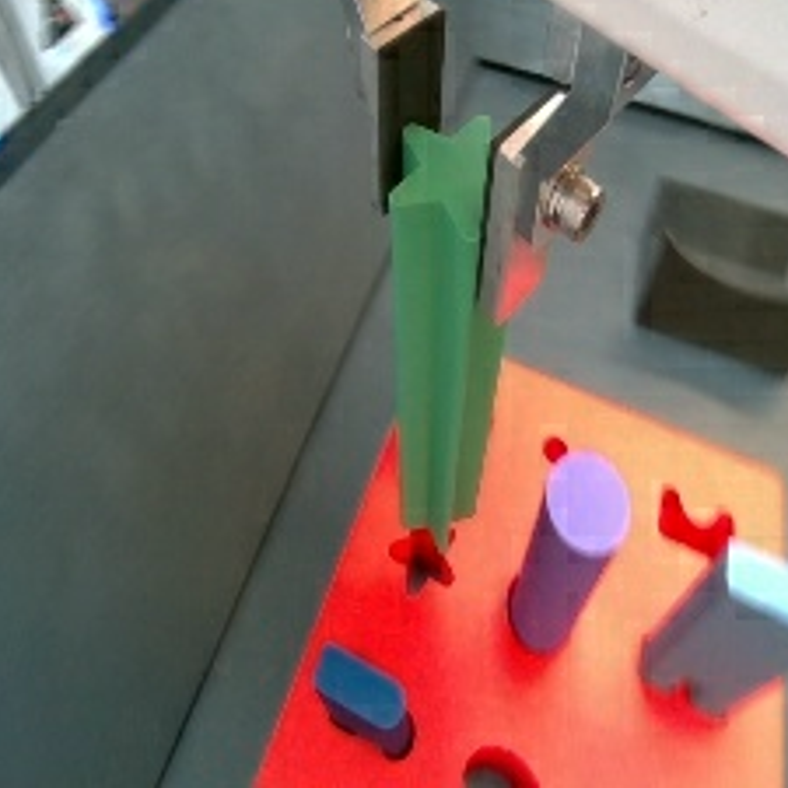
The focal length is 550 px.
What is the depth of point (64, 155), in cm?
30.6
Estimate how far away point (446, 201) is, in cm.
13.5
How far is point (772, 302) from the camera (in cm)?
38.7
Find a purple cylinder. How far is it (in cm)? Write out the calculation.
Location: (583, 513)
Endpoints: (531, 541), (604, 565)
Span in pixels = √((604 − 531)² + (565 − 541)²) = 77 px
Physical span ≈ 3.2 cm
Distance = focal length × physical span ÷ span in pixels = 550 × 3.2 ÷ 77 = 22.9 cm
